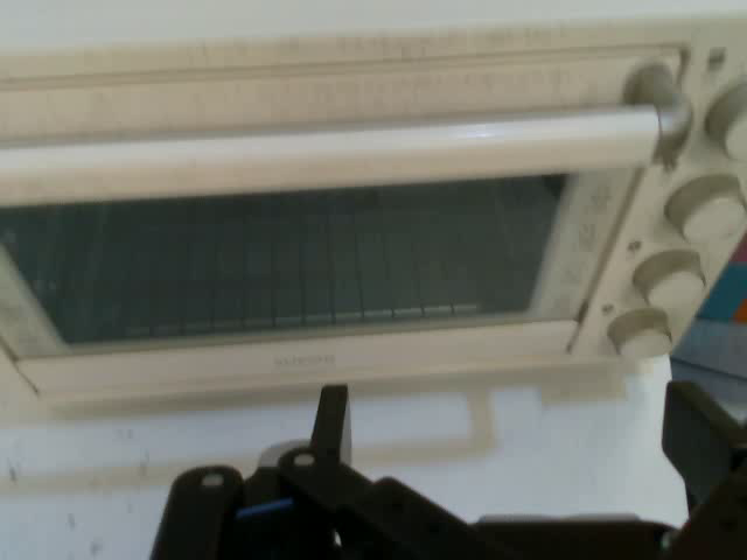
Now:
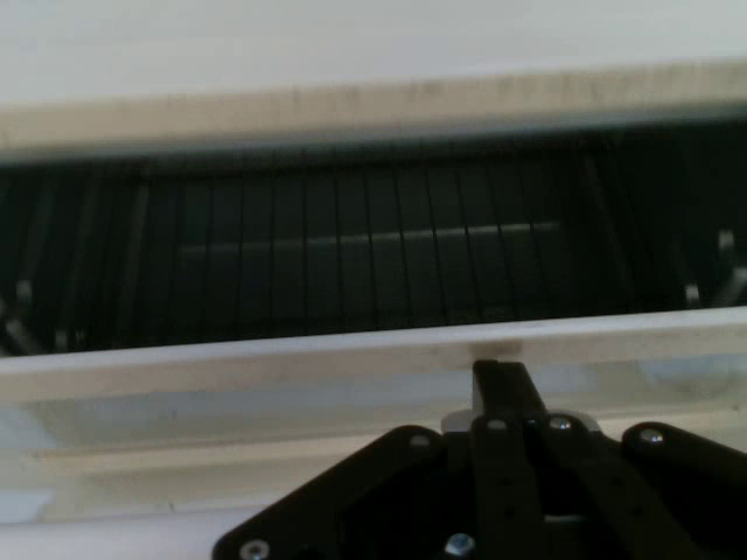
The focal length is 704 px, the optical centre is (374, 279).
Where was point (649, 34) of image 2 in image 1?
[440, 25]
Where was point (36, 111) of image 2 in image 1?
[32, 68]
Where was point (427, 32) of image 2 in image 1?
[297, 22]
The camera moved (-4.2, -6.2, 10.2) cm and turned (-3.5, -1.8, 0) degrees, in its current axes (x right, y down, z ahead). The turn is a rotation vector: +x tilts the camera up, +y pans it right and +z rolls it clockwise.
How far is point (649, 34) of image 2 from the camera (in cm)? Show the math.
Match in image 1: (440, 25)
Lens distortion: small
Corrected for the turn = (440, 25) rotated by (3.5, 1.8, 0) degrees = (464, -26)
Disparity in x = 464 - 649 = -185 px
Pixels from centre = 464 - 374 = 90 px
Depth = (focal length * move right - pixels from centre * move ahead) / disparity = (704 * (-4.2) - 90 * 10.2) / (-185) = (-2956.8 - 918) / (-185) = -3874.8 / (-185) = 20.9 cm
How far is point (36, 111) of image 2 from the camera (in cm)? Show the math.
Match in image 1: (32, 68)
Lens distortion: small
Corrected for the turn = (32, 68) rotated by (3.5, 1.8, 0) degrees = (52, 24)
Disparity in y = 24 - 111 = -87 px
Pixels from centre = 24 - 279 = -255 px
Depth = (focal length * move down - pixels from centre * move ahead) / disparity = (704 * (-6.2) - (-255) * 10.2) / (-87) = (-4364.8 - (-2601)) / (-87) = -1763.8 / (-87) = 20.3 cm
